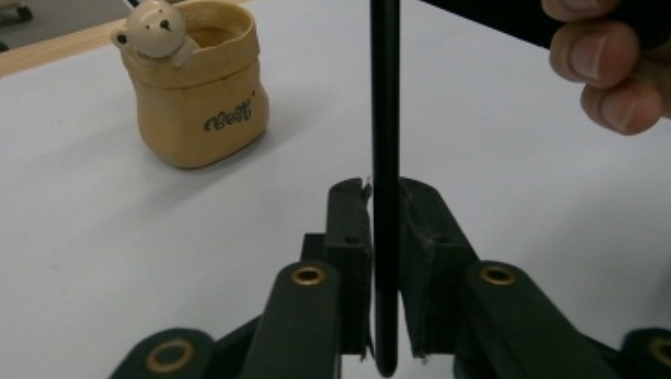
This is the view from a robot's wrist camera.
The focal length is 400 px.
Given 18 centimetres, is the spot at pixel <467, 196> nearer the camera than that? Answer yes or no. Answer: no
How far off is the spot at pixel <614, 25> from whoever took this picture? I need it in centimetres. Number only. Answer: 12
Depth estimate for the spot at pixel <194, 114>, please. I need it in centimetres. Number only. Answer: 23
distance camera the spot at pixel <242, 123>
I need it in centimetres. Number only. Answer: 26
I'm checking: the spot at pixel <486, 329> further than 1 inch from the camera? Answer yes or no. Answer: yes
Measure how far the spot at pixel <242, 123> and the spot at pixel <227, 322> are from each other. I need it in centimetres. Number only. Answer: 12
